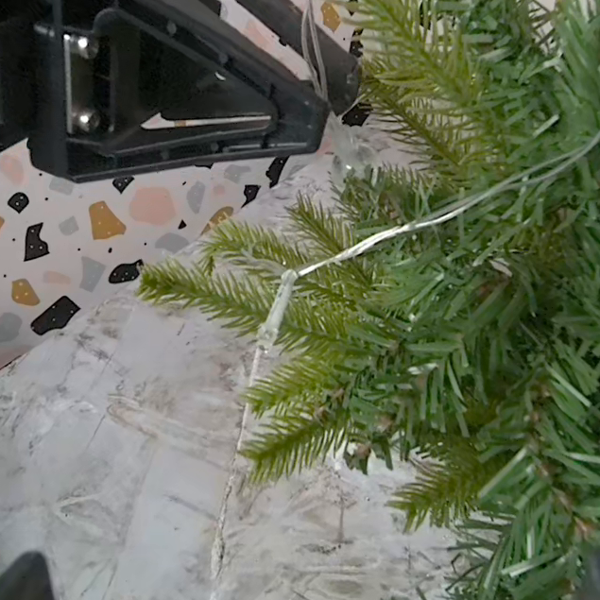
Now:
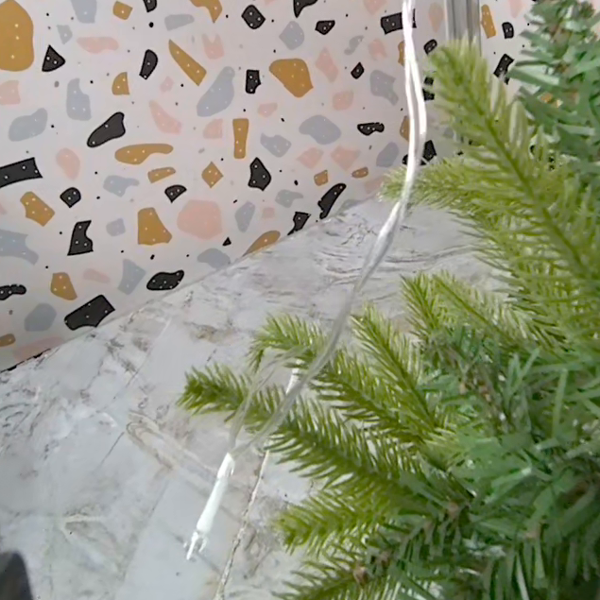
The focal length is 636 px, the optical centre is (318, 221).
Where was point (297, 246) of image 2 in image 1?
[251, 215]
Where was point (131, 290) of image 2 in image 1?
[94, 286]
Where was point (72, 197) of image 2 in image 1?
[19, 203]
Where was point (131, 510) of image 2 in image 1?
[123, 483]
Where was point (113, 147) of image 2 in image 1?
hidden
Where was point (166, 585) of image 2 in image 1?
[166, 541]
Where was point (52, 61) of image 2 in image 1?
out of view
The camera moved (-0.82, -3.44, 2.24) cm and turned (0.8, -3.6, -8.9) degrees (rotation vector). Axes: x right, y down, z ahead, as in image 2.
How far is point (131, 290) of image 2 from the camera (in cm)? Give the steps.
Match in image 1: (94, 286)
Lens distortion: small
With the camera's turn undone = (94, 286) rotated by (-0.8, 3.6, 8.9) degrees = (130, 262)
Parallax in y = 262 - 290 = -28 px
Pixels from centre = 262 - 221 = 41 px
Depth = (focal length * move down - pixels from centre * move ahead) / parallax = (636 * (-3.44) - 41 * 2.24) / (-28) = (-2187.84 - 91.84) / (-28) = -2279.68 / (-28) = 81.4 cm
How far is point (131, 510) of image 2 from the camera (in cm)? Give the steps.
Match in image 1: (123, 483)
Lens distortion: small, but non-square pixels can throw off triangulation
Depth by eye ≈ 53.5 cm
